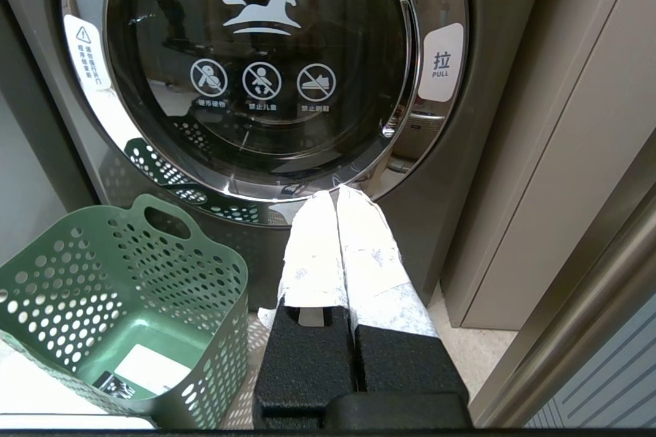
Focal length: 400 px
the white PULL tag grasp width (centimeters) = 4.9
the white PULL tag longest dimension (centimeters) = 9.5
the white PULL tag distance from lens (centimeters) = 50.5
